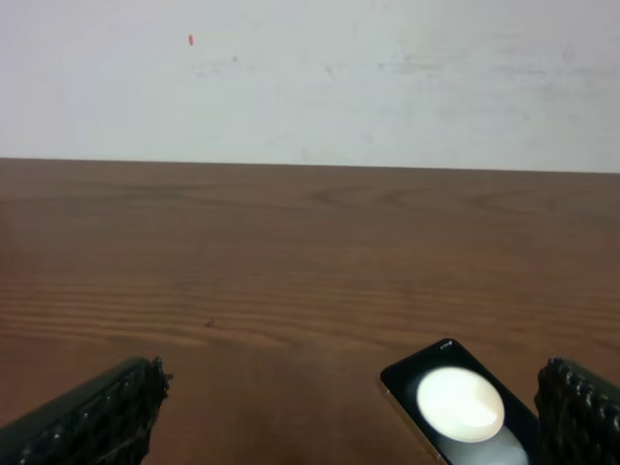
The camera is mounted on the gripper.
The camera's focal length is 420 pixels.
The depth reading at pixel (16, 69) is 0.60 metres.
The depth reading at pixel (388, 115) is 0.57 metres.
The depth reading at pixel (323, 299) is 0.37 metres.
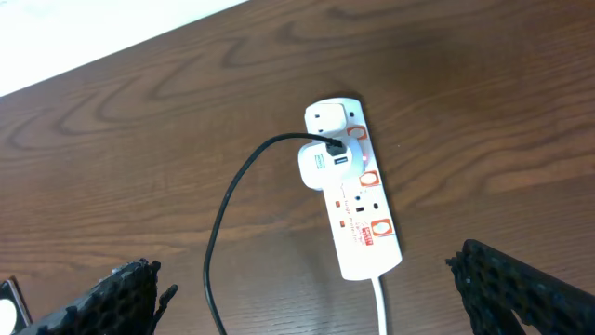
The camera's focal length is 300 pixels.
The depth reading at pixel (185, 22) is 0.48 metres.
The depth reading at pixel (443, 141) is 0.35 metres.
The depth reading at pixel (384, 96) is 0.38 metres.
